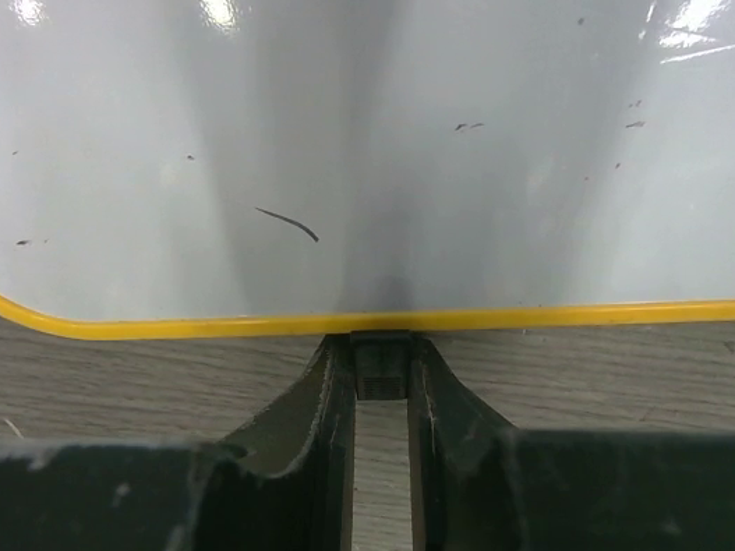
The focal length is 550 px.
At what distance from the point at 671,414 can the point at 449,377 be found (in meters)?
0.079

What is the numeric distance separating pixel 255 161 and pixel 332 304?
1.69 inches

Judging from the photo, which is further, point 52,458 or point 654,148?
point 654,148

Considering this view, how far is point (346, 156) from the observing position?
140 millimetres

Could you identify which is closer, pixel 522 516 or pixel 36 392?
pixel 522 516

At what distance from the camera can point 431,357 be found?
0.128 meters

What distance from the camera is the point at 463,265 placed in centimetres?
14.5

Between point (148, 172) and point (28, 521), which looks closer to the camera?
point (28, 521)

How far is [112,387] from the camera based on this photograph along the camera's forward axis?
166 mm

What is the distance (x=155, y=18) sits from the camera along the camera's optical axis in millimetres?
132

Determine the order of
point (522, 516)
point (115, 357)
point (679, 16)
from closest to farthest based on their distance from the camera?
point (522, 516), point (679, 16), point (115, 357)

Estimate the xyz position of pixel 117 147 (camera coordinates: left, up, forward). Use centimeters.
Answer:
(6.3, 3.2, 14.1)

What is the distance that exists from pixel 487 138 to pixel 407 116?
0.021 meters

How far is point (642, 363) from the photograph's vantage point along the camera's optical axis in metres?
0.147

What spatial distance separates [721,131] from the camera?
5.22 inches

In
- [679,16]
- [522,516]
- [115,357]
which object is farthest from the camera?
[115,357]

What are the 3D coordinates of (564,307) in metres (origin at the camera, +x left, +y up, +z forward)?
(-0.054, -0.009, 0.147)

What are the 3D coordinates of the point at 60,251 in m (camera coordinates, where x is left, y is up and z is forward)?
(0.083, 0.006, 0.151)

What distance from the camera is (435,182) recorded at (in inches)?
5.50

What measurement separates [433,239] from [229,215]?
5.4 centimetres

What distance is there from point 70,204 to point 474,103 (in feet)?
0.352

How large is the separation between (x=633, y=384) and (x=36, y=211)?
0.168 metres

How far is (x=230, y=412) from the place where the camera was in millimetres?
163
